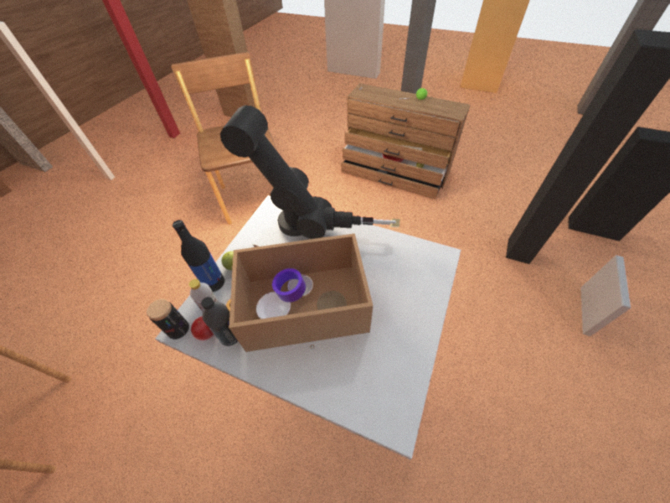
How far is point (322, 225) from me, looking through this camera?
Around 112.4 cm.
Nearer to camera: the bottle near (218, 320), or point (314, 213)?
The bottle near (218, 320).
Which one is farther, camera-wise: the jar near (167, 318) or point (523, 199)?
Point (523, 199).
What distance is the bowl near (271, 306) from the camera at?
Around 105.1 cm.
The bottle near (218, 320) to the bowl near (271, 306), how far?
Around 21.6 cm.
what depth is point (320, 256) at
Around 106.3 cm.
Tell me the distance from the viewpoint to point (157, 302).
Around 91.8 cm.
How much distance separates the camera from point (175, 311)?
Around 93.6 cm.
